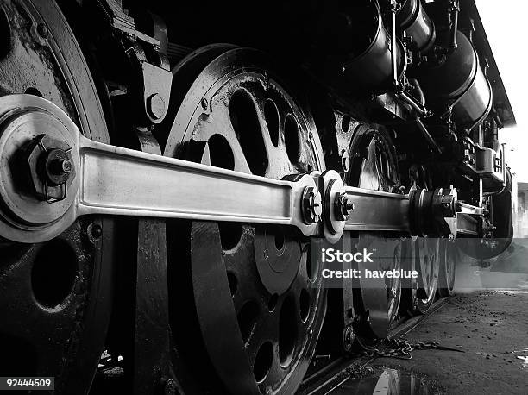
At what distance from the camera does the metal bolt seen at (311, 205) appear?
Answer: ~435.1cm
